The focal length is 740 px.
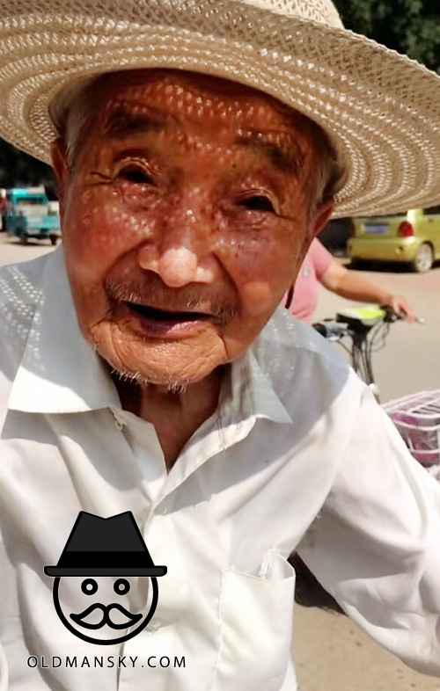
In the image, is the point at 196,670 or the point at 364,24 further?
the point at 364,24

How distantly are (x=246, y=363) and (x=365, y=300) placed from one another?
271 centimetres

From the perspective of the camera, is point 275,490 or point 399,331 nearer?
point 275,490

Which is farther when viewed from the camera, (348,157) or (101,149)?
(348,157)

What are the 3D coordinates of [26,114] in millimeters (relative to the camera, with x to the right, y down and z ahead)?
(-331, -396, 1273)

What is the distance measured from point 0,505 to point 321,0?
867 millimetres

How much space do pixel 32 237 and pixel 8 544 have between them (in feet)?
45.6

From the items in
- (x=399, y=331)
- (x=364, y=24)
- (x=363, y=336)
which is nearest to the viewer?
(x=363, y=336)

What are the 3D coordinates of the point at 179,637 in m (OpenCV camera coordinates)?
(-0.06, 0.45, 1.14)

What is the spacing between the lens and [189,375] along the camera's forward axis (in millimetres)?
1043

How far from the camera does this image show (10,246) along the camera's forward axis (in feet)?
43.9

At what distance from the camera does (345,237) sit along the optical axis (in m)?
15.0

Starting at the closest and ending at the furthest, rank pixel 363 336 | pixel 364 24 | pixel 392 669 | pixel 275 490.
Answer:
pixel 275 490, pixel 392 669, pixel 363 336, pixel 364 24

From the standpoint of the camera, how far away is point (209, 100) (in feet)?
3.22

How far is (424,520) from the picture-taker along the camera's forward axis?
1246mm

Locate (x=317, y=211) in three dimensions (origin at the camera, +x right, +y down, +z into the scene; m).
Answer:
(0.15, -0.21, 1.17)

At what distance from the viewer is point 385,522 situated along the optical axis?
4.06 ft

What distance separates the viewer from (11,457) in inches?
42.7

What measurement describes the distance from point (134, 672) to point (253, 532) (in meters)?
0.28

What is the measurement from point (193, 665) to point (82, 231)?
0.67m

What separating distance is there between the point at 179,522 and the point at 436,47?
14667 mm

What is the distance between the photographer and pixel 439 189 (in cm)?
136

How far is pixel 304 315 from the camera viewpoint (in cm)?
341
